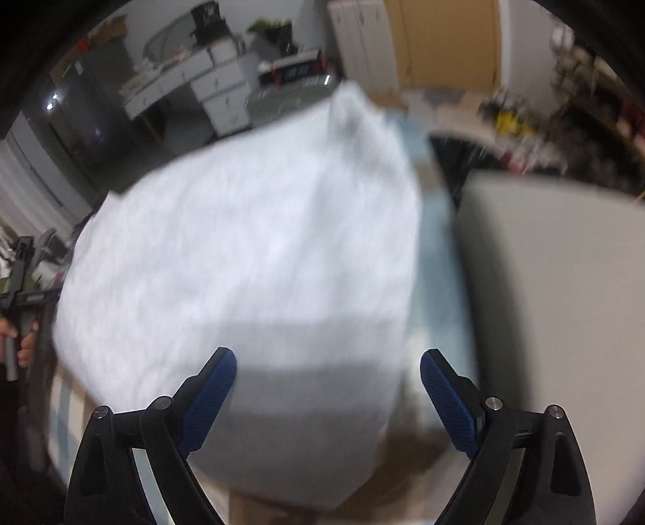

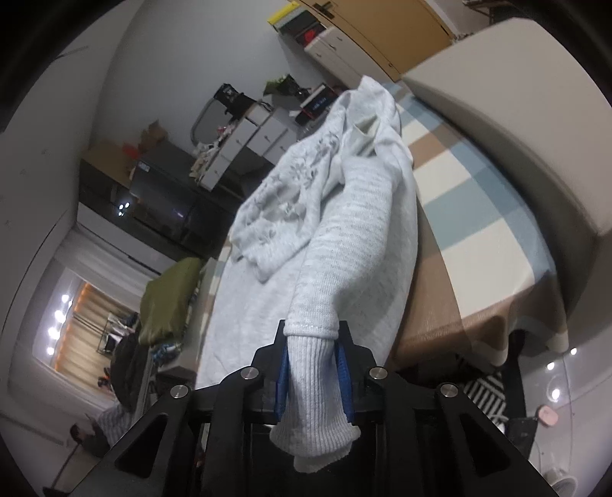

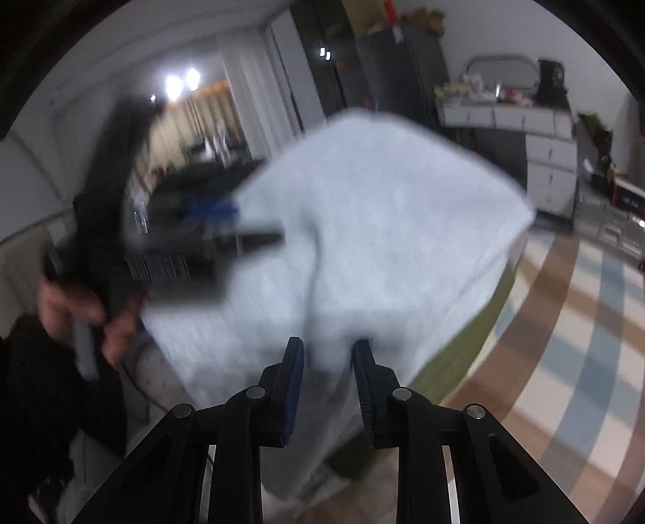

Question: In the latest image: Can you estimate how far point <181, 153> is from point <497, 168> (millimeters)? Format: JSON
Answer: {"estimate_mm": 4487}

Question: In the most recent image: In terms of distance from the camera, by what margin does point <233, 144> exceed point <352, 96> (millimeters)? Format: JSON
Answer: {"estimate_mm": 1505}

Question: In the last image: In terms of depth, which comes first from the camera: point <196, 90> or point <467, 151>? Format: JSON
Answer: {"estimate": "point <467, 151>"}

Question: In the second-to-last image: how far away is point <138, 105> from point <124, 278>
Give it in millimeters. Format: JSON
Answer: {"estimate_mm": 2355}

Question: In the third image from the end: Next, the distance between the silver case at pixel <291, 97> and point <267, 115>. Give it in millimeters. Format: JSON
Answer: {"estimate_mm": 157}

